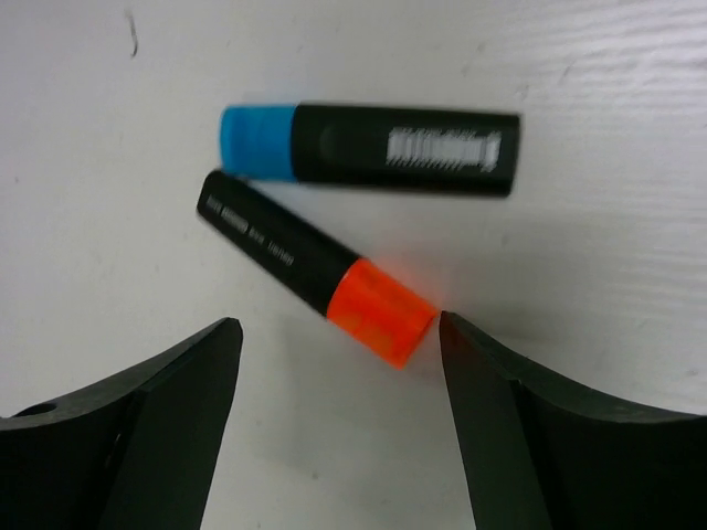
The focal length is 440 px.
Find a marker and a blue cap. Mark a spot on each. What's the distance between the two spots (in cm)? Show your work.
Marker: at (345, 287), depth ≈ 14.9 cm
Blue cap: at (256, 131), depth ≈ 15.1 cm
Gap across the image ≈ 6.2 cm
Depth gap = 15.1 - 14.9 = 0.2 cm
Total distance = √(gap across the image² + depth gap²) = √(6.2² + 0.2²) = 6.2 cm
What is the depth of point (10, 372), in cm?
29.4
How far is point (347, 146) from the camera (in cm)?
13.8
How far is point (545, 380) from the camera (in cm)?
8.7
